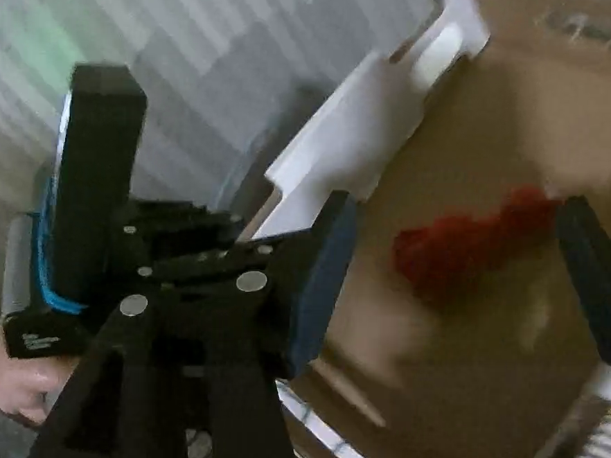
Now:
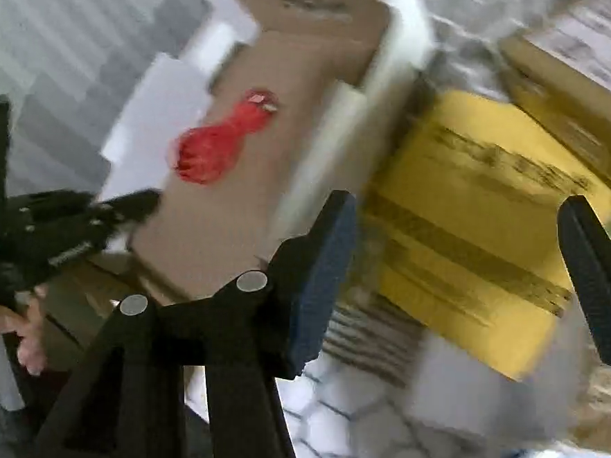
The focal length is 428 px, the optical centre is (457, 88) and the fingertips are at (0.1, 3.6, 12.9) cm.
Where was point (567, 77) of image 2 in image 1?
out of view
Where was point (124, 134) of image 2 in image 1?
[304, 155]
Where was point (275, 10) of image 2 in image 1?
[520, 22]
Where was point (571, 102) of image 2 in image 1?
out of view
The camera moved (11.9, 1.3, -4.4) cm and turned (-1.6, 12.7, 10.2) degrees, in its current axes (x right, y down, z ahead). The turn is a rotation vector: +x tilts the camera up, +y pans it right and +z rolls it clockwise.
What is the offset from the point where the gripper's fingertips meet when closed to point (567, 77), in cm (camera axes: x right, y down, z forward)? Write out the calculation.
In image 1: out of view, so can't triangulate
Estimated depth ≈ 18.7 cm
Right of the camera = (x - centre x) * depth / focal length = (567 - 457) * 18.7 / 428 = 4.8 cm
Down from the camera = (y - centre y) * depth / focal length = (77 - 88) * 18.7 / 428 = -0.5 cm
Offset = (right, down, depth) - fingertips = (4.8, -0.5, 18.7) - (0.1, 3.6, 12.9) = (4.7, -4.1, 5.8) cm
If I closed now, would that point be between the fingertips? no
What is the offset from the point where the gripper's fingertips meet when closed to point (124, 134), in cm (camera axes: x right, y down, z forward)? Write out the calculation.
In image 1: (304, 155)
Lens distortion: too large to triangulate
Estimated depth ≈ 23.3 cm
Right of the camera ≈ -23.5 cm
Down from the camera ≈ 3.2 cm
Offset = (right, down, depth) - fingertips = (-23.5, 3.2, 23.3) - (0.1, 3.6, 12.9) = (-23.6, -0.4, 10.4) cm
If I closed now, would that point be between the fingertips? no
